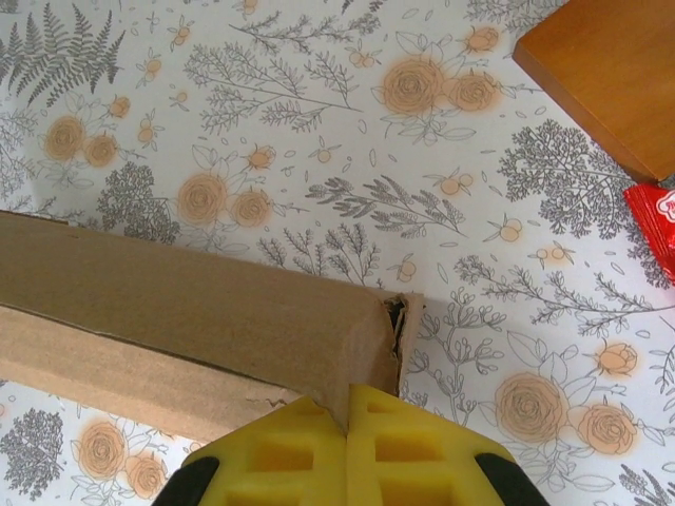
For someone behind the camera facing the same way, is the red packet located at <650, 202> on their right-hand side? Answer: yes
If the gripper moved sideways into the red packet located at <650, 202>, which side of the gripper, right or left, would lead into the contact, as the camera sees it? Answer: right
